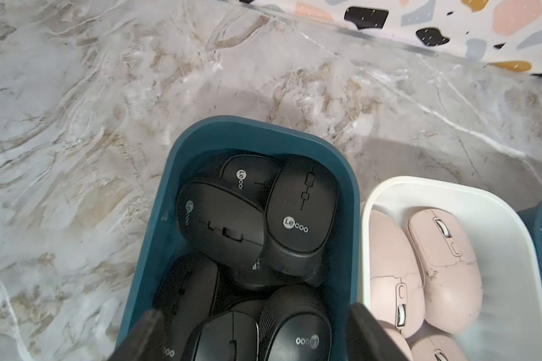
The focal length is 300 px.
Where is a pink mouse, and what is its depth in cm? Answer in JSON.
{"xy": [453, 288], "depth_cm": 27.0}
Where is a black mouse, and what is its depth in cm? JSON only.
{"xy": [302, 197], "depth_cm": 25.4}
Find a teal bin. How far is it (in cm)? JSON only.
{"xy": [220, 135], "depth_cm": 27.2}
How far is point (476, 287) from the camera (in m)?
0.273
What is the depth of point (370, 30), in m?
0.425
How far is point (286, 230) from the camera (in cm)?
24.0
